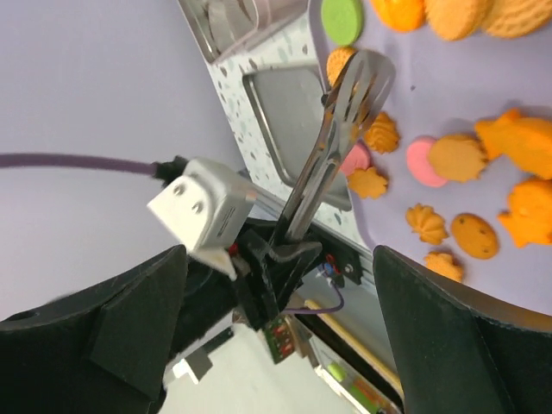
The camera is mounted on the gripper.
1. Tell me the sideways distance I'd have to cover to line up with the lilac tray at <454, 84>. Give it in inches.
right: 4.7
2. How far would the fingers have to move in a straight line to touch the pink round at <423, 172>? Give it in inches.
7.7
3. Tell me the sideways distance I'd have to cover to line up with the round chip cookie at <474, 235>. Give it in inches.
right: 6.3
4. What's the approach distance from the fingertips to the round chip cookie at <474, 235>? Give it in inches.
3.3
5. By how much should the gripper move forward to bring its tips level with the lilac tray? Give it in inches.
5.3
